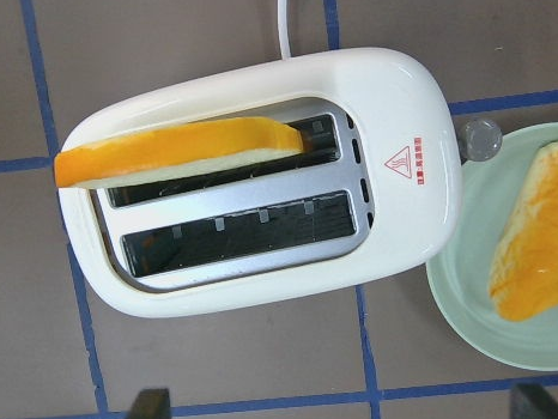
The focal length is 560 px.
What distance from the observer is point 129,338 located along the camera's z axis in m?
0.502

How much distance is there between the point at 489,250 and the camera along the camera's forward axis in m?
0.451

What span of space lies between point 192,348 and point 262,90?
28.8 cm

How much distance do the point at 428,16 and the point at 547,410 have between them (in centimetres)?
36.0

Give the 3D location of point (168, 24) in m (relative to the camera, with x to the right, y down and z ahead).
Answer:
(-0.088, -0.148, 0.444)

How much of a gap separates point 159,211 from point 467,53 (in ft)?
0.889

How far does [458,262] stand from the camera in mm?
454

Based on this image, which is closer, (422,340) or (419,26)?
(419,26)

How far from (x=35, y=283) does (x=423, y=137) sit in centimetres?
37.6

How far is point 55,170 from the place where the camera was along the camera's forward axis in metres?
0.235

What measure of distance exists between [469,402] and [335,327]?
134mm

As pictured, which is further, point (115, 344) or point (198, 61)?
point (115, 344)

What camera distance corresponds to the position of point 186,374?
50.2cm

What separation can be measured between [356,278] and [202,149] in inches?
5.04

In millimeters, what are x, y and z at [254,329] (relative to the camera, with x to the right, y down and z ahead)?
(-21, 104, 487)

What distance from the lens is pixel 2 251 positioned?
0.499 metres

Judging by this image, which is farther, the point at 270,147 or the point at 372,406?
the point at 372,406

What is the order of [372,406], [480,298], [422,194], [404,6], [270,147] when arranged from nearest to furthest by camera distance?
[270,147], [422,194], [404,6], [480,298], [372,406]

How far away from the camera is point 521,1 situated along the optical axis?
1.364 ft

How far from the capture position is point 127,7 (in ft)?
1.458

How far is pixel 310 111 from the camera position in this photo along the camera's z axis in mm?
291

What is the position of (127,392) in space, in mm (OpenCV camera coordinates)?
(-136, 165, 511)

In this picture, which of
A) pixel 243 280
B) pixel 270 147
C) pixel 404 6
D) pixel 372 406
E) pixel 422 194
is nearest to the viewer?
pixel 270 147
